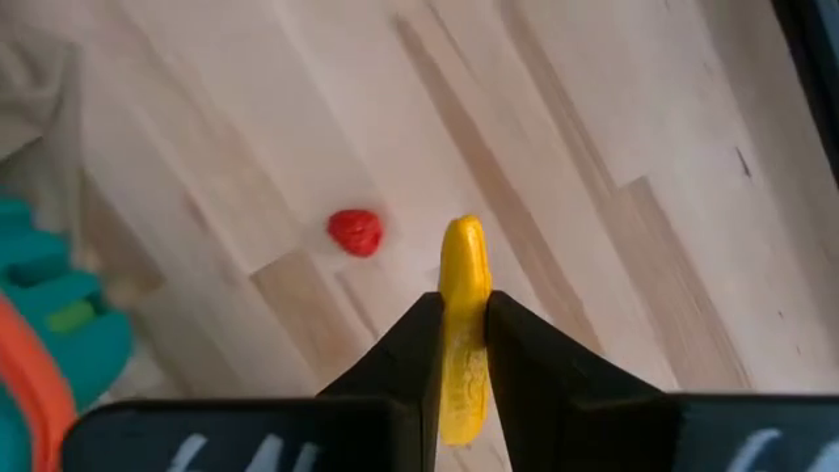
**Edge to edge, how wide is the red berry?
A: 0.025m
B: 0.012m**
A

